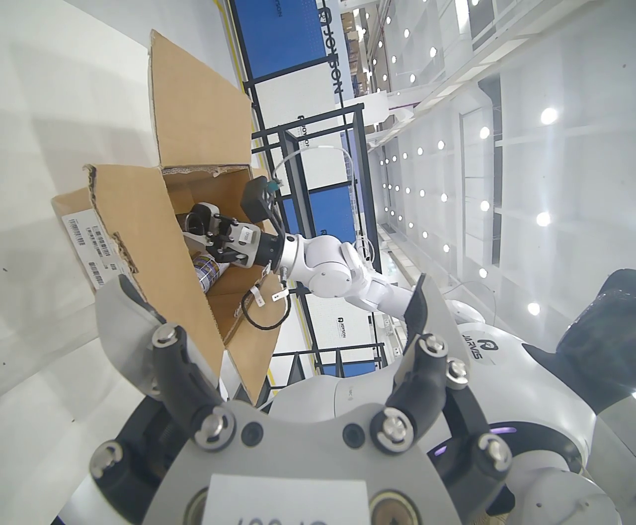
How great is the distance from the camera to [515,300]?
421.1cm

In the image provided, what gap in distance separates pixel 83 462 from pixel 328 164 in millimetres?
3310

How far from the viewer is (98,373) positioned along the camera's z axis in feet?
0.970

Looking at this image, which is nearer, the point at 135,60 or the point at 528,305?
the point at 135,60

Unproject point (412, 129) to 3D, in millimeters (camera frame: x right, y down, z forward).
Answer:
(2636, -3357, 5650)

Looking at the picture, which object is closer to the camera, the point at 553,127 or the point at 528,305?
the point at 553,127

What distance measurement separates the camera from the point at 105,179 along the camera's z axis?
0.141 metres

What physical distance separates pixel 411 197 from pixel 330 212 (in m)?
3.868

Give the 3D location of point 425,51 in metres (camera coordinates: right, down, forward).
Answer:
(2.326, -4.117, 4.256)

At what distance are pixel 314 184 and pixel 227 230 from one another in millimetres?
3039

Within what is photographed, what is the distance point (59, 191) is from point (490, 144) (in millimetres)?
5777

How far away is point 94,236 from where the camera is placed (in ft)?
0.897

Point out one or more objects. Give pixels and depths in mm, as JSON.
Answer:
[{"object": "can", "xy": [208, 271], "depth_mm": 458}, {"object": "white label", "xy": [93, 240], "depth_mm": 276}]

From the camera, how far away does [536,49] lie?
307.2 centimetres

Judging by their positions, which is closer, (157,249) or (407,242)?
(157,249)

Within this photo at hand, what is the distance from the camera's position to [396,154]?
6043 millimetres

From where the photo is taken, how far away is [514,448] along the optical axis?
32.3 centimetres

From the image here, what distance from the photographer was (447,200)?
516.7cm
